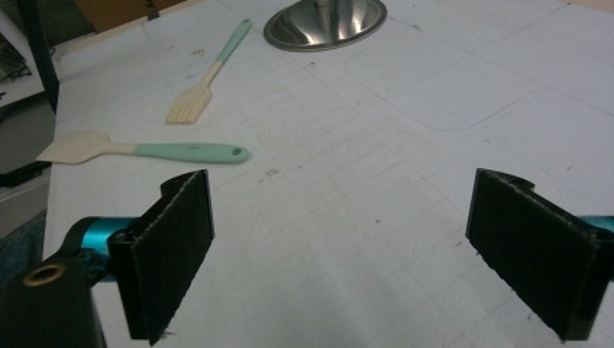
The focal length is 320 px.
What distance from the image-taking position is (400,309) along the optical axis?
0.151 meters

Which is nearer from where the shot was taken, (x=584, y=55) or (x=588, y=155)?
(x=588, y=155)

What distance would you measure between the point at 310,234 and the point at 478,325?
3.70 inches

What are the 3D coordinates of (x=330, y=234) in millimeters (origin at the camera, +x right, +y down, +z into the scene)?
(14, 36, 185)

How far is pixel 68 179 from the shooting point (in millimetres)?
262

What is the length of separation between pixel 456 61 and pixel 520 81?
5.5cm

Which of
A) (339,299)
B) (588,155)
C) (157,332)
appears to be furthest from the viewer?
(588,155)

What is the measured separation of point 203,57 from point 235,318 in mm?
308

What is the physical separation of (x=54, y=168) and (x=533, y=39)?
0.442 meters

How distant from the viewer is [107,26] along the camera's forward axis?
1615mm

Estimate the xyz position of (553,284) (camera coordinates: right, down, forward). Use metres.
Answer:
(0.053, 0.024, 0.067)

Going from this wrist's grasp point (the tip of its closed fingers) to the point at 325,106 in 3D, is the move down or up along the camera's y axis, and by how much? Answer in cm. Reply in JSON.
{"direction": "up", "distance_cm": 6.3}

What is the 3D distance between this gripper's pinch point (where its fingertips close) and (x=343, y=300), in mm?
75

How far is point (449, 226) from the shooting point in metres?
0.175

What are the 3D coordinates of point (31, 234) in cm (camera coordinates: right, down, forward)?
(-26.8, 5.9, 30.4)

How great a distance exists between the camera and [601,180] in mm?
178

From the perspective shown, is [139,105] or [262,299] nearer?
[262,299]

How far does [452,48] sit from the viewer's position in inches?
11.51

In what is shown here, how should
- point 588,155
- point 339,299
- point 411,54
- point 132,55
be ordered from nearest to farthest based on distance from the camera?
point 339,299, point 588,155, point 411,54, point 132,55

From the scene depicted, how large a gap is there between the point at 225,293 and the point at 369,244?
3.32 inches

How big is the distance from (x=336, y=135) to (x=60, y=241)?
21.0 cm

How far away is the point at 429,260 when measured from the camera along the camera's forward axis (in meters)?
0.164

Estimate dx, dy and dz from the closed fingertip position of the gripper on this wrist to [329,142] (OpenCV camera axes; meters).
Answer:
(0.008, -0.029, 0.124)

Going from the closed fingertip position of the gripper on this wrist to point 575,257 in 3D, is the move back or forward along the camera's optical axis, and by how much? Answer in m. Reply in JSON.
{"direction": "back", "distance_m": 0.052}

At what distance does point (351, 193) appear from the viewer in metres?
0.202

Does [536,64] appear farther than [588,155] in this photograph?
Yes

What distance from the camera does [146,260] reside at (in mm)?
65
